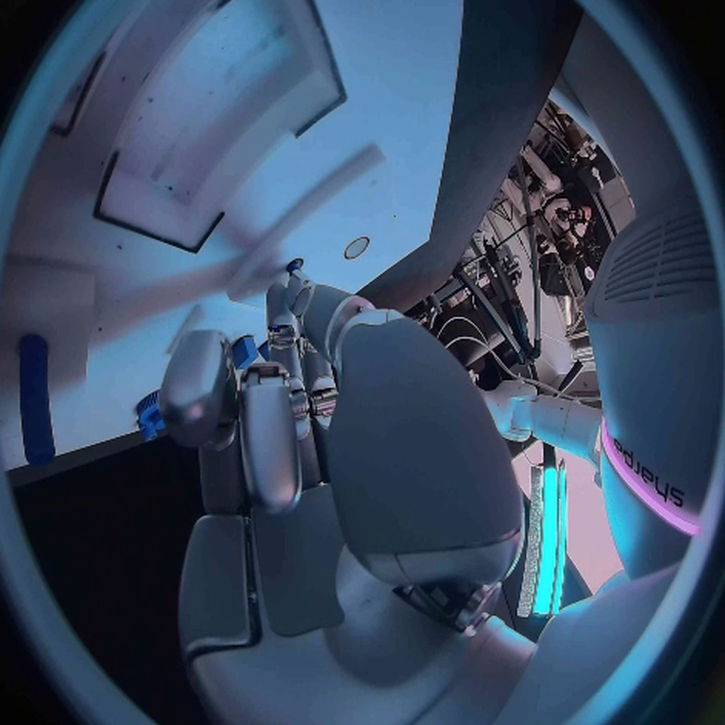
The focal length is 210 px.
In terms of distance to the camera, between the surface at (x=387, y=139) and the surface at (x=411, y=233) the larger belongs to the surface at (x=411, y=233).
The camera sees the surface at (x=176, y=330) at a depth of ten centimetres.
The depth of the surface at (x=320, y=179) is eight centimetres.
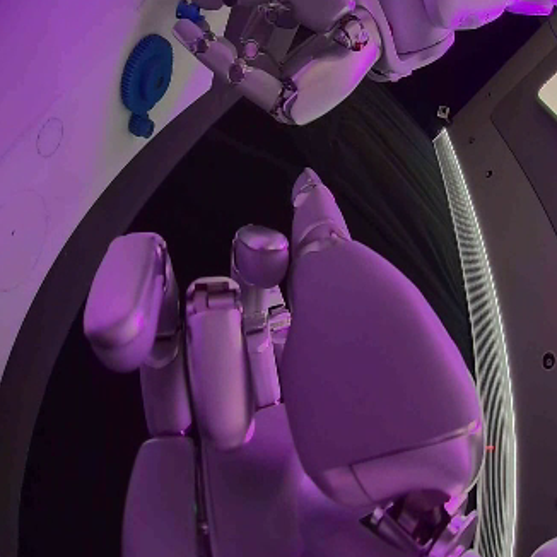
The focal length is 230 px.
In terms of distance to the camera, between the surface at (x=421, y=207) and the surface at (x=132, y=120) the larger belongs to the surface at (x=421, y=207).
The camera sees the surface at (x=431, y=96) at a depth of two hundred seven centimetres.
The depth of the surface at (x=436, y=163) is two hundred twenty-two centimetres.
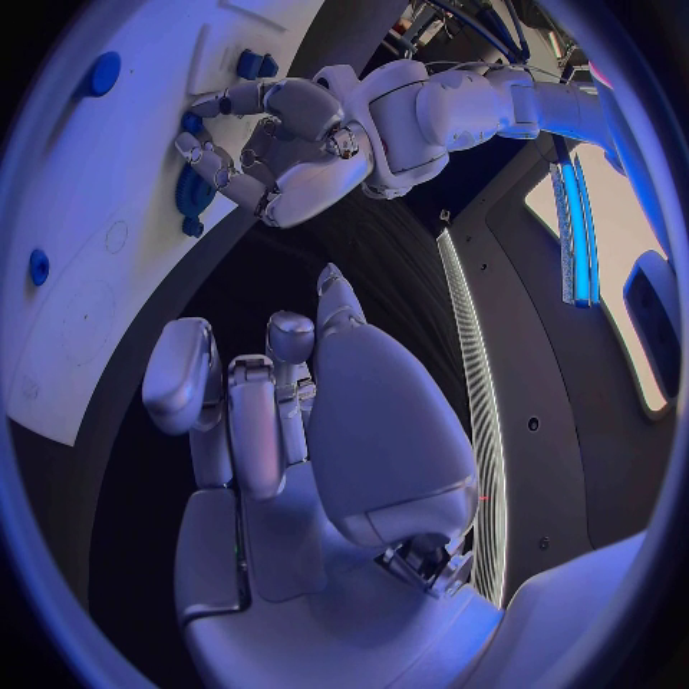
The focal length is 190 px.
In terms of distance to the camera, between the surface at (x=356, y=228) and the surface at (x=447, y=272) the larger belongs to the surface at (x=447, y=272).
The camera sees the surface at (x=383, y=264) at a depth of one hundred thirty centimetres.
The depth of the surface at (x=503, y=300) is one hundred sixty centimetres.
